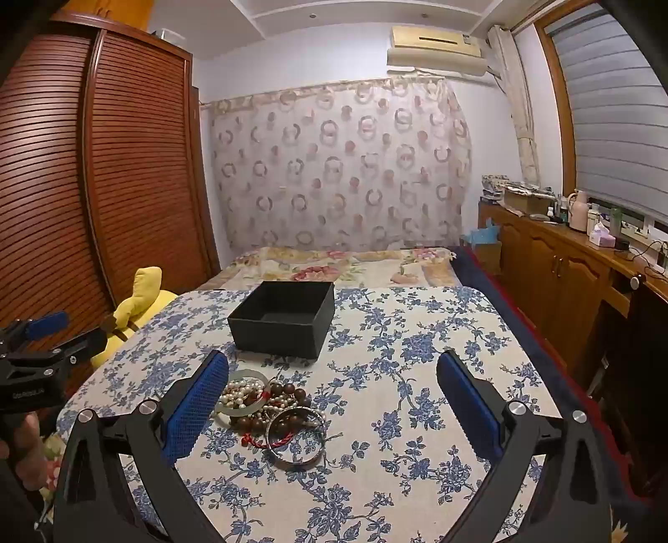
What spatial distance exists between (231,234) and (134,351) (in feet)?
7.16

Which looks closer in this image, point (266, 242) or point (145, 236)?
point (145, 236)

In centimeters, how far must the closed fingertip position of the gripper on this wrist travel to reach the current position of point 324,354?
22.8

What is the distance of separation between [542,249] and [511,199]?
51.7 cm

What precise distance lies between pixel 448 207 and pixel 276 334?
84.35 inches

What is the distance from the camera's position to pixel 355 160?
78.80 inches

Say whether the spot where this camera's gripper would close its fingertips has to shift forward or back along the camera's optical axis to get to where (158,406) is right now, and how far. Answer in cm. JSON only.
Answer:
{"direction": "back", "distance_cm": 6.8}

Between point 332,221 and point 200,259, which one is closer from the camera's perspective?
point 200,259

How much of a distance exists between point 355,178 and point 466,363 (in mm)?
2028

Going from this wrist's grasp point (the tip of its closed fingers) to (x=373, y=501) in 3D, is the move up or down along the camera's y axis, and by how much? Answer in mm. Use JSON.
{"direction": "down", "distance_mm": 147}

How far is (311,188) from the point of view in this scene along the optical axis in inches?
83.85

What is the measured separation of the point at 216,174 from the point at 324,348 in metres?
2.35

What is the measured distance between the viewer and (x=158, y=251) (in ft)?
3.29

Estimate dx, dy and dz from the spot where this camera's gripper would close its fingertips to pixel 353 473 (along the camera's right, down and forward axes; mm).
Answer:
(18, 135, 54)

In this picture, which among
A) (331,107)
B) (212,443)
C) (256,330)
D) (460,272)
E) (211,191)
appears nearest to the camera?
(212,443)

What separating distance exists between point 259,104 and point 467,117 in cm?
186.0

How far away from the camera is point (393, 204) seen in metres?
2.11

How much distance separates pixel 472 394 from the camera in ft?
0.24

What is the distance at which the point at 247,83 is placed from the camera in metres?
1.77

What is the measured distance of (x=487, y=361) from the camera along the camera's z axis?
28.9 centimetres

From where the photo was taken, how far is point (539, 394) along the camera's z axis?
0.21m

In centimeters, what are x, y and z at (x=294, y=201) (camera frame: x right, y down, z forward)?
(-34.2, -71.0, 218.7)

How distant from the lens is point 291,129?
6.339ft

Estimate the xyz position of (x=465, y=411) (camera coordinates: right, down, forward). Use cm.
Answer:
(4.8, 4.7, 7.5)

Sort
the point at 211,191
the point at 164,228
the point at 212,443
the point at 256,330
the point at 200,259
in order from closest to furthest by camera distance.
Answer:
the point at 212,443, the point at 256,330, the point at 164,228, the point at 200,259, the point at 211,191

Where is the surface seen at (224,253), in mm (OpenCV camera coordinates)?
(-1073, -279, 2394)

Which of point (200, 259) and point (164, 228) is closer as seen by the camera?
point (164, 228)
